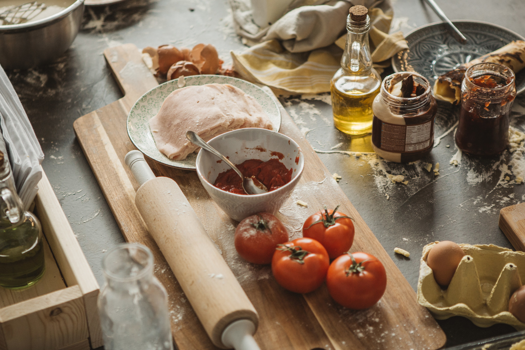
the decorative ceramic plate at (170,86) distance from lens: 1.233 m
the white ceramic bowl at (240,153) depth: 1.071 m
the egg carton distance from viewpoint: 0.967 m
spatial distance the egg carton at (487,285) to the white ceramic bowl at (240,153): 0.341 m
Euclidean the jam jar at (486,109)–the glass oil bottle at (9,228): 0.617 m
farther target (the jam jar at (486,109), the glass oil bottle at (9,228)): the jam jar
